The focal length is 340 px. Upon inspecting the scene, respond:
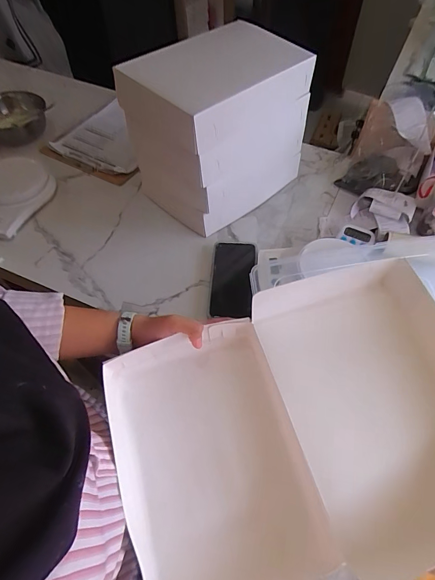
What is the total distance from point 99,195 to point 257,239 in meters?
0.343

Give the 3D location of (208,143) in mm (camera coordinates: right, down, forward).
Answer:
(-11, -213, 525)

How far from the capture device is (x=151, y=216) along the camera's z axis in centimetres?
69.9

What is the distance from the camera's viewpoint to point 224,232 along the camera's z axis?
671 mm

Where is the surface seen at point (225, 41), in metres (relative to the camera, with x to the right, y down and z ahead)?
(0.018, -0.457, 0.678)

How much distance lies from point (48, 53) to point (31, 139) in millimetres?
572

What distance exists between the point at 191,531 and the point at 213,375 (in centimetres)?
18.4

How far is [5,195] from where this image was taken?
0.696 m

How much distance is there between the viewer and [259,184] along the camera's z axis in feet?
2.153

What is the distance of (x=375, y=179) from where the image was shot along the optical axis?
0.677 metres

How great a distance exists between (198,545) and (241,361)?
0.219 metres

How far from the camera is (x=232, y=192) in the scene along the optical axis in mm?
627

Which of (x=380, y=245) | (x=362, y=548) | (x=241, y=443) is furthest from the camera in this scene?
(x=380, y=245)

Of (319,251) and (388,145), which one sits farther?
(388,145)

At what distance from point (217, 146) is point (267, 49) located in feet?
0.847

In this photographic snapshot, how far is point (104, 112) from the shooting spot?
944mm

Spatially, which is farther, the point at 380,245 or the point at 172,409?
the point at 380,245

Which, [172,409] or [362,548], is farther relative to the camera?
[172,409]

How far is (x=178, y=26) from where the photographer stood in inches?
79.53

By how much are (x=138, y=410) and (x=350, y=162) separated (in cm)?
65.2

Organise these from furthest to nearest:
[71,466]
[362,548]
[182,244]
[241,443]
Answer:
1. [182,244]
2. [241,443]
3. [362,548]
4. [71,466]

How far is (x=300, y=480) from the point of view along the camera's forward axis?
14.98 inches

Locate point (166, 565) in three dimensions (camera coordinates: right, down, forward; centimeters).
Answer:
(-5.5, 29.9, 34.1)
